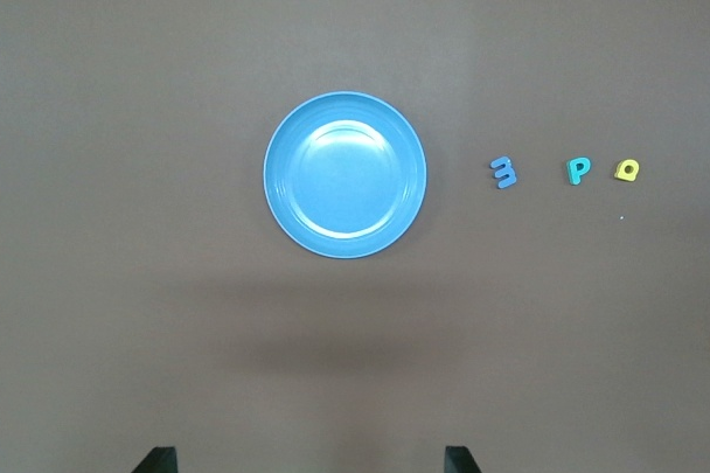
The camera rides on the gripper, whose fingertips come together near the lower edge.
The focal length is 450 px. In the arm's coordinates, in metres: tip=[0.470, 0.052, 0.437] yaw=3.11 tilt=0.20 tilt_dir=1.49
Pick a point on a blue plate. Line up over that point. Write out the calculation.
Blue plate: pixel (345, 176)
Where the gripper would land: (336, 238)
Error right in the image ≈ 0.013 m
Error up in the image ≈ 0.075 m
Image right, in the arm's axes = (cos(yaw), sin(yaw)) = (cos(3.11), sin(3.11)) = (-1.000, 0.032)
Image up, in the arm's axes = (-sin(yaw), cos(yaw)) = (-0.032, -1.000)
Move = error right × image right + error up × image up = 0.013 × (-1.000, 0.032) + 0.075 × (-0.032, -1.000) = (-0.015, -0.075) m
Goal = tip + move = (0.470, 0.052) + (-0.015, -0.075) = (0.455, -0.023) m
Length of the move = √((-0.015)² + (-0.075)²) = 0.076 m
Already lined up (within 0.02 m)? 0.076 ≥ 0.02, so no
